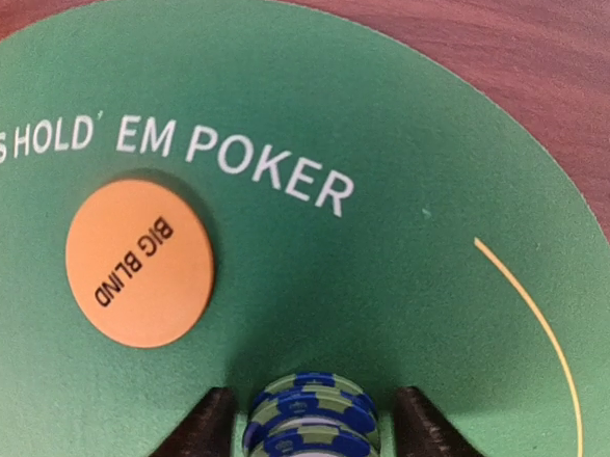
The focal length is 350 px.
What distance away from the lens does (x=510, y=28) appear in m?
0.091

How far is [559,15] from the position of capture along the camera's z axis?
0.294ft

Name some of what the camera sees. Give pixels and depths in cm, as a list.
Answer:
- orange disc (139,263): 9.4 cm

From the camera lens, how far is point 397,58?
9.1 cm

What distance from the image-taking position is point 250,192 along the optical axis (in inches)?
3.70

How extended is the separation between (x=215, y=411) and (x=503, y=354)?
3.42 inches

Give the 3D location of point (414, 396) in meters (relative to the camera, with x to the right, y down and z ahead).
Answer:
(0.029, 0.046, 0.085)

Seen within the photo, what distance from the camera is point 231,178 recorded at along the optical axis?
94mm

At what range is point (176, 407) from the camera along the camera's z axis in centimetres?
9.8

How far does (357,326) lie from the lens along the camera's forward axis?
0.312 ft

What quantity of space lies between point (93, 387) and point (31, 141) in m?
0.088

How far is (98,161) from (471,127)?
0.368 ft

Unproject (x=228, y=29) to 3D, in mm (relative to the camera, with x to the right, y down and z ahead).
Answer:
(-23, -59, 91)

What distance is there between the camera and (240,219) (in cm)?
9.4

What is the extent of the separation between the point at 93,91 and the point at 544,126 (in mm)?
146
